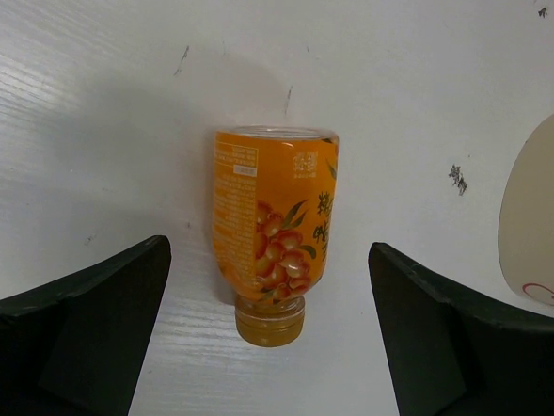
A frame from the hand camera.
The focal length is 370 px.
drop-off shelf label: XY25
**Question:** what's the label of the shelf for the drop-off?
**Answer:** the drop-off shelf label is XY25.

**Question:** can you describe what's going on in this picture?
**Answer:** a bottle with a bright, fruit-printed label is on a pale, scuffed surface, with its cap toward the bottom of the view. two dark gripper fingers come in from the lower corners on either side of it. part of a rounded, off-white object shows at the right edge.

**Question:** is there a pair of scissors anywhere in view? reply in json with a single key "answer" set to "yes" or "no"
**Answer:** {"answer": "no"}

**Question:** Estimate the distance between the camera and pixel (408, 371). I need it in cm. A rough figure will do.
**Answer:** roughly 10 cm

